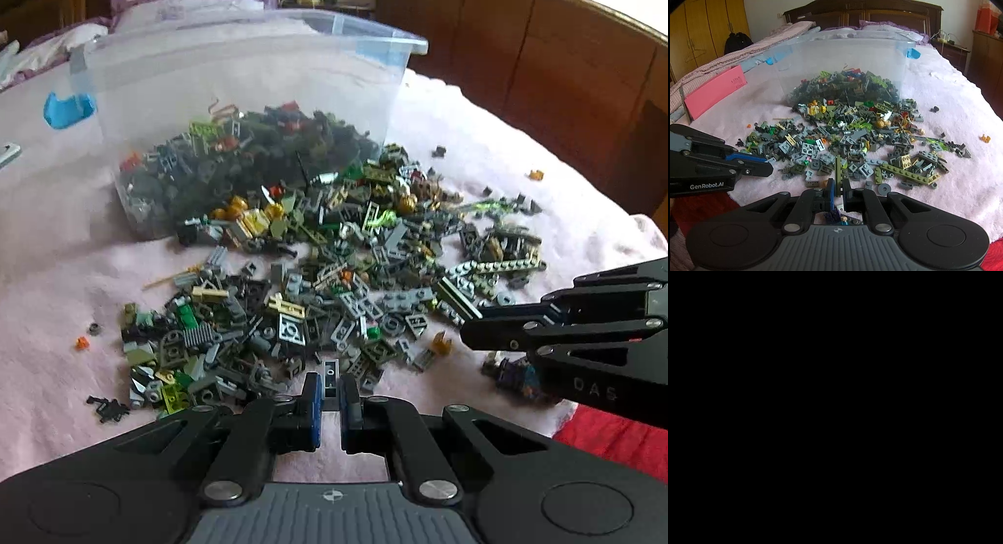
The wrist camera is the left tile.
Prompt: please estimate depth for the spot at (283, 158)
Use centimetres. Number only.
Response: 27.8

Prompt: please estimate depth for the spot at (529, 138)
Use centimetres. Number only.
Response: 49.5

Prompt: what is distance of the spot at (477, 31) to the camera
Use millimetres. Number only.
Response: 1224

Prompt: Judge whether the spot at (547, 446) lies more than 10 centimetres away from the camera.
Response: Nope.

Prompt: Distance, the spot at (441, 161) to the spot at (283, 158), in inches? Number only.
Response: 7.5

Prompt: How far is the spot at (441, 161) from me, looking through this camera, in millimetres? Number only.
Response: 379

